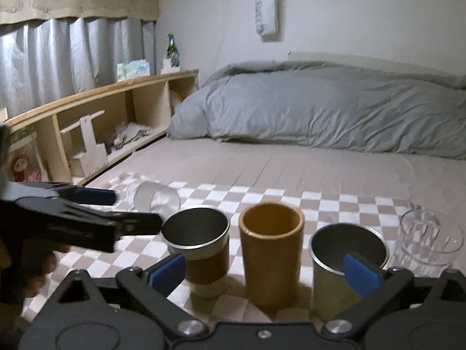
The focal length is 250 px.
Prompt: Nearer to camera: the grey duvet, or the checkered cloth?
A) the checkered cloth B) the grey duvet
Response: A

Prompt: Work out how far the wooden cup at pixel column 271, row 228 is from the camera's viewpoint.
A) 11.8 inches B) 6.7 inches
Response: A

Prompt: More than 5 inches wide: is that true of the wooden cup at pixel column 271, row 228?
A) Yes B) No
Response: B

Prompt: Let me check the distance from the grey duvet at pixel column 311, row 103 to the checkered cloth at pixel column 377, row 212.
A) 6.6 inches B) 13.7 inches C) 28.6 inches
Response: C

